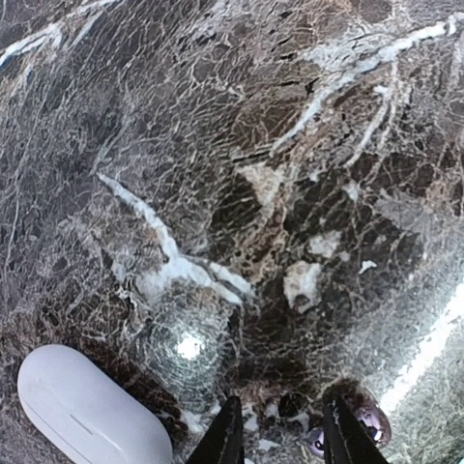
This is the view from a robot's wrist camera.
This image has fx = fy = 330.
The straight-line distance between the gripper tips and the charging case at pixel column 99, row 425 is 6.2 cm.
